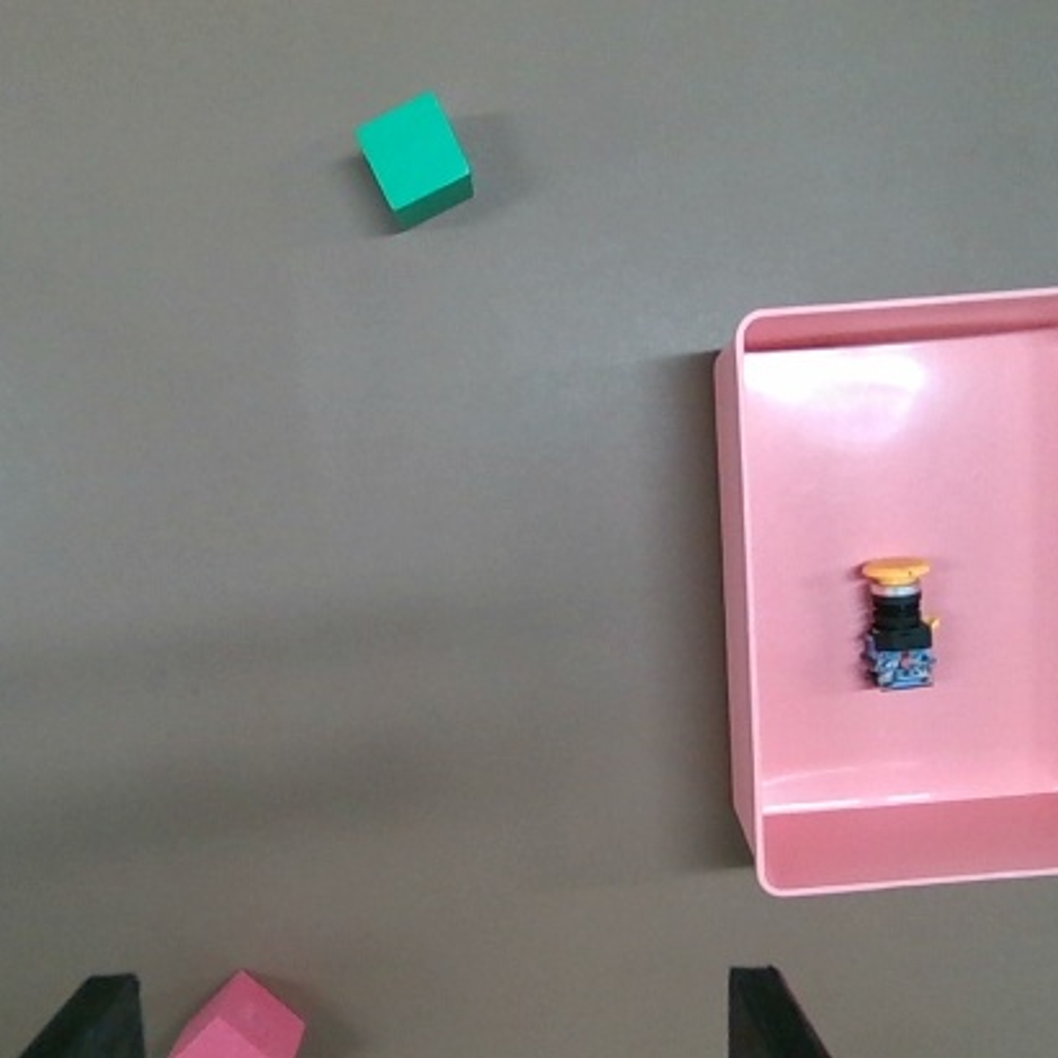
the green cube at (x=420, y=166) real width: 4.9 centimeters
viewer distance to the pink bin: 61.7 centimeters
